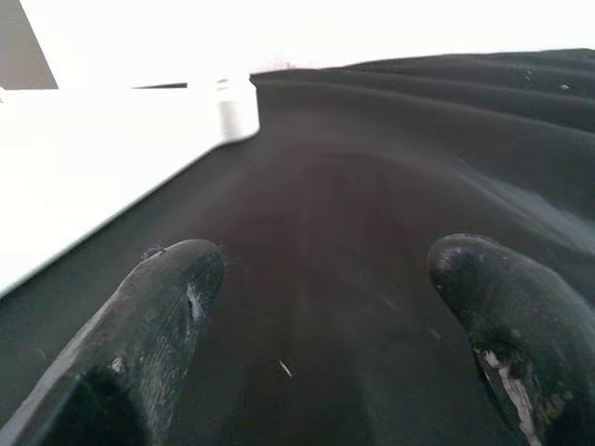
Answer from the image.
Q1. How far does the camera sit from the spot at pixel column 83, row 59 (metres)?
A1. 0.491 metres from the camera.

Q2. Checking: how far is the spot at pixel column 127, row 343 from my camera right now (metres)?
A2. The depth is 0.060 metres.

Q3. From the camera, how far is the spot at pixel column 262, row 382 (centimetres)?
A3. That's 11.7 centimetres.

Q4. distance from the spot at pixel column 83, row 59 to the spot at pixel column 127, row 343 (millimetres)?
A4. Roughly 551 millimetres.

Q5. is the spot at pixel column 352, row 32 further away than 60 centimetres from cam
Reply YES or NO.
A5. NO.

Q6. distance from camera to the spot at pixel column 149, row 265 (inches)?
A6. Roughly 3.1 inches from the viewpoint.

